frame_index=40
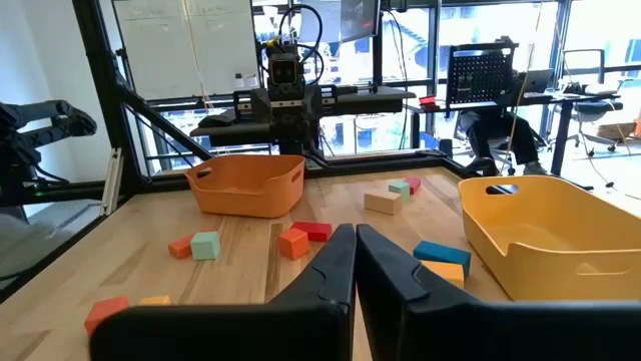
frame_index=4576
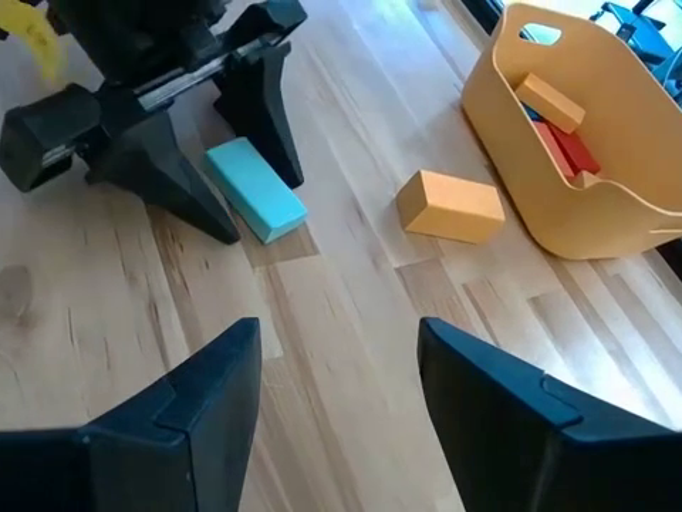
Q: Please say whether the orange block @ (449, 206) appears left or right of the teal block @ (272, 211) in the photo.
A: right
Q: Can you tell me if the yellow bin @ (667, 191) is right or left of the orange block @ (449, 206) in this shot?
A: right
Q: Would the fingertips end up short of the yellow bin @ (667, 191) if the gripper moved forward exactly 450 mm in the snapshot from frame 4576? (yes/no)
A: no
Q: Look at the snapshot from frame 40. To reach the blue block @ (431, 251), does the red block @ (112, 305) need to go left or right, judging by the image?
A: right
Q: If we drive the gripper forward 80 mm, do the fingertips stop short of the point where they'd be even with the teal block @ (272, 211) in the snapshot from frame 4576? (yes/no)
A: yes
